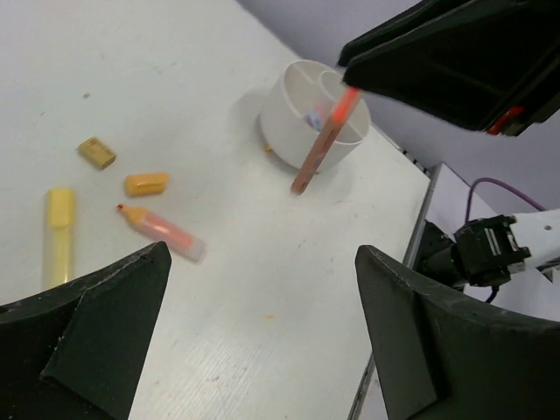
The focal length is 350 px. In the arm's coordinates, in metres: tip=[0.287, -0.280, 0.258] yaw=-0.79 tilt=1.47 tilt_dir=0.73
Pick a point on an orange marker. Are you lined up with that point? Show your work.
Orange marker: at (149, 223)
Going straight down, the gripper lands at: (154, 350)
Error right in the picture ≈ -0.032 m
Error up in the picture ≈ 0.124 m
Picture right, in the arm's axes = (cos(yaw), sin(yaw)) = (cos(-0.79), sin(-0.79)) = (0.704, -0.710)
Picture up, in the arm's axes = (-sin(yaw), cos(yaw)) = (0.710, 0.704)
Move = error right × picture right + error up × picture up = -0.032 × (0.704, -0.710) + 0.124 × (0.710, 0.704) = (0.066, 0.110) m
New position = tip + move = (0.287, -0.280) + (0.066, 0.110) = (0.353, -0.170) m
Length of the move = √(0.066² + 0.110²) = 0.128 m
Lined up (within 0.02 m)? 0.128 ≥ 0.02, so no
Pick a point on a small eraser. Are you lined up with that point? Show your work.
Small eraser: at (92, 149)
Going straight down, the gripper lands at: (154, 350)
Error right in the picture ≈ -0.108 m
Error up in the picture ≈ 0.195 m
Picture right, in the arm's axes = (cos(yaw), sin(yaw)) = (cos(-0.79), sin(-0.79)) = (0.704, -0.710)
Picture up, in the arm's axes = (-sin(yaw), cos(yaw)) = (0.710, 0.704)
Move = error right × picture right + error up × picture up = -0.108 × (0.704, -0.710) + 0.195 × (0.710, 0.704) = (0.062, 0.214) m
New position = tip + move = (0.287, -0.280) + (0.062, 0.214) = (0.349, -0.066) m
Length of the move = √(0.062² + 0.214²) = 0.223 m
Lined up (within 0.02 m)? 0.223 ≥ 0.02, so no
